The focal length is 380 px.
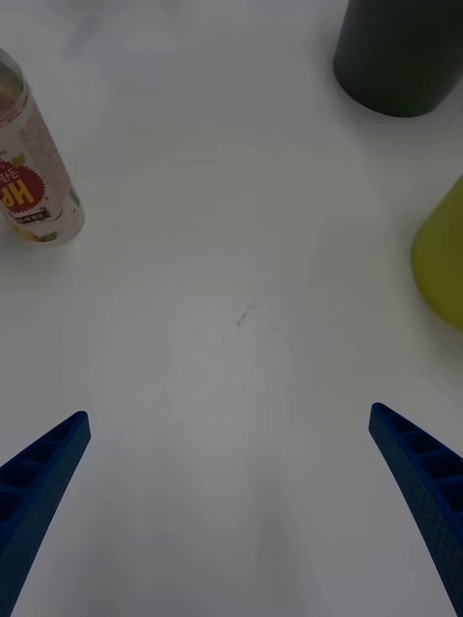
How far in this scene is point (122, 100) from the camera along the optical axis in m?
0.437

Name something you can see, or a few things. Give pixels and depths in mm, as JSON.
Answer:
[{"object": "green bin", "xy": [442, 259], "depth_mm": 345}]

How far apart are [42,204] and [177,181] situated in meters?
0.146

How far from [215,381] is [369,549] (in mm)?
183

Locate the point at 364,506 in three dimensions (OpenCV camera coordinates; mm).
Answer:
(113, 161, 310)

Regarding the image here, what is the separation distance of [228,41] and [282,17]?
96 millimetres

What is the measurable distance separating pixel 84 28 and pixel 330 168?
35.4 centimetres

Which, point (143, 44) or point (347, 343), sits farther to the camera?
point (143, 44)

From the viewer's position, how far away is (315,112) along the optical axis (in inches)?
18.25

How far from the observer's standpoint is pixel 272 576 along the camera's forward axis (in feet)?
0.936

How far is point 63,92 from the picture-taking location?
0.427m

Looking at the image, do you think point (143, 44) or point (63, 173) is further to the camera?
point (143, 44)

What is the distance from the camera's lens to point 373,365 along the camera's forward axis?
355mm

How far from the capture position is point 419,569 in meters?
0.298

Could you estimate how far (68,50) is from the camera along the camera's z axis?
1.478ft

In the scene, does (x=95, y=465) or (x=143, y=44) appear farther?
(x=143, y=44)

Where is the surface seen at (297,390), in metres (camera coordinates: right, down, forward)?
(0.062, 0.071, 0.339)

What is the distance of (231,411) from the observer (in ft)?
1.068
